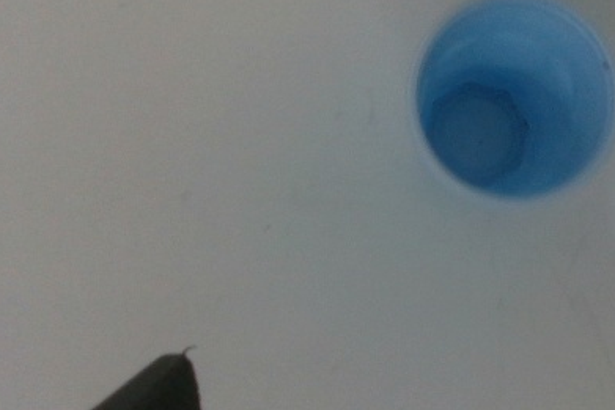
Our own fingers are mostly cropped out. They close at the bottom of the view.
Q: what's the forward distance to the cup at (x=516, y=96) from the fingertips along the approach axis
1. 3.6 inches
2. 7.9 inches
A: 2. 7.9 inches
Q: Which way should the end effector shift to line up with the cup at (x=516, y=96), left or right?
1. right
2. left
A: 1. right
